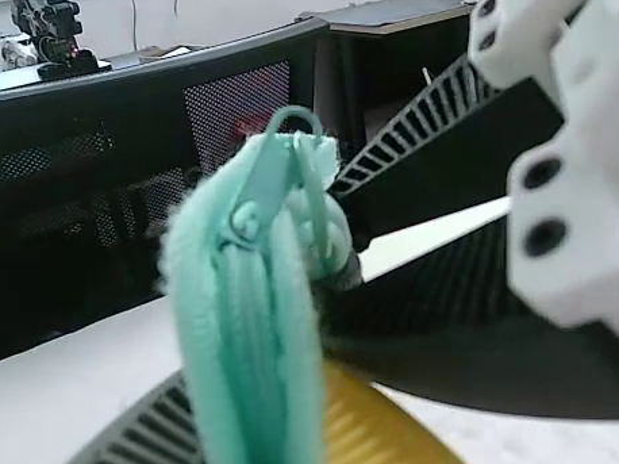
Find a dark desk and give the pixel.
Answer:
[407, 10]

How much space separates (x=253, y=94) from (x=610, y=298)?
597mm

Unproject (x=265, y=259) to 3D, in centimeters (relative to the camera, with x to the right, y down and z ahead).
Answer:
(-0.7, 0.4, 9.9)

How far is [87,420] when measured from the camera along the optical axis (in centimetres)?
40.5

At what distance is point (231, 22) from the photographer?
2185 millimetres

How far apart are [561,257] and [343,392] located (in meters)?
0.04

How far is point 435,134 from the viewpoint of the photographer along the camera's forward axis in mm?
127

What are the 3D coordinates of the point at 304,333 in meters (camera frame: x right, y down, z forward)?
(-0.001, 0.016, 0.096)

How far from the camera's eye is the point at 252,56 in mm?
615

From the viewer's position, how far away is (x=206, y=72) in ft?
1.96

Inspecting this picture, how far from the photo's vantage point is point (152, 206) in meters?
0.64

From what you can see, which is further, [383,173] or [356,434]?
[383,173]

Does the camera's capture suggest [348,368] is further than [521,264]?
Yes

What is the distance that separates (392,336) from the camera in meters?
0.10

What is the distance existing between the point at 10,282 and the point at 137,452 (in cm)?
60.2

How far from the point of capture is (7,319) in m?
0.64

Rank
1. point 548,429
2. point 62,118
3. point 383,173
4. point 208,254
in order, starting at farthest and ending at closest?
point 62,118, point 548,429, point 383,173, point 208,254
